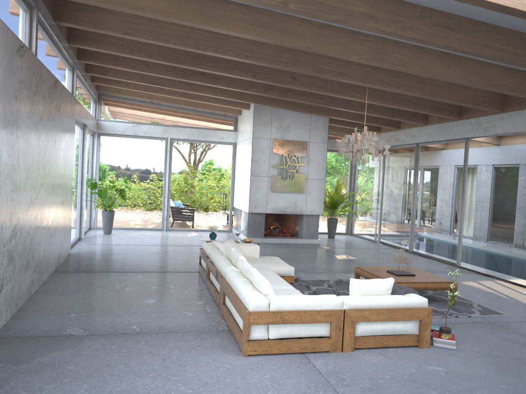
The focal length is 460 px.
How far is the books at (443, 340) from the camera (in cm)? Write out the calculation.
Opposite edges: (432, 336), (455, 340)
True size ≈ 24.6 cm
Size in the image = √((455 − 432)² + (340 − 336)²) = 23 px
Distance = focal length × true size / size in the image = 460 × 24.6 / 23 = 492.0 cm
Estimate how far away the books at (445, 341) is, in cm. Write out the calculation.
Opposite edges: (432, 341), (455, 339)
True size ≈ 23.9 cm
Size in the image = √((455 − 432)² + (341 − 339)²) = 23 px
Distance = focal length × true size / size in the image = 460 × 23.9 / 23 = 478.0 cm
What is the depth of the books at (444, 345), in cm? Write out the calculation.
Opposite edges: (432, 344), (456, 347)
True size ≈ 24.8 cm
Size in the image = √((456 − 432)² + (347 − 344)²) = 24 px
Distance = focal length × true size / size in the image = 460 × 24.8 / 24 = 475.3 cm
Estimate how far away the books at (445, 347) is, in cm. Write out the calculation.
Opposite edges: (433, 344), (456, 348)
True size ≈ 24.6 cm
Size in the image = √((456 − 433)² + (348 − 344)²) = 23 px
Distance = focal length × true size / size in the image = 460 × 24.6 / 23 = 492.0 cm
